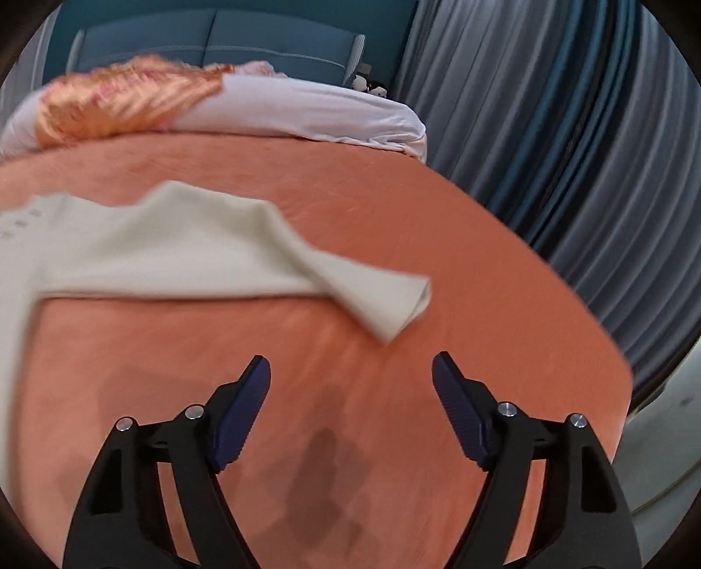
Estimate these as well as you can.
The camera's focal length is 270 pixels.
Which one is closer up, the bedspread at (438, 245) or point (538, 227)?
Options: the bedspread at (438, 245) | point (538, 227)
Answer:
the bedspread at (438, 245)
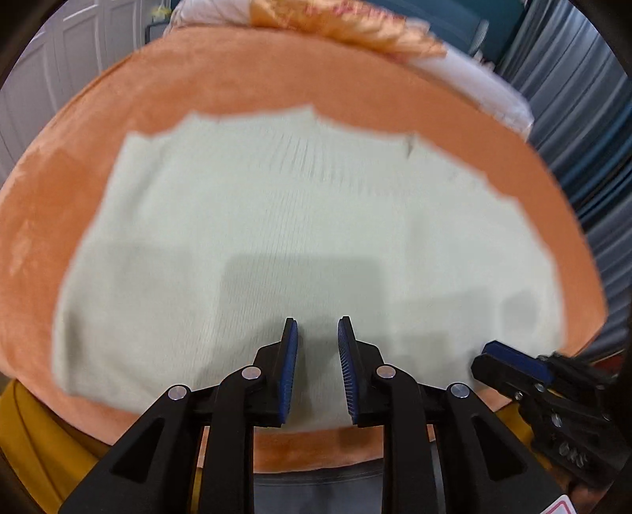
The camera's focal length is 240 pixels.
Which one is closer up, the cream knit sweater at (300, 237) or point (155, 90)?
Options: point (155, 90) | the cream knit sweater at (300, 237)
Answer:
the cream knit sweater at (300, 237)
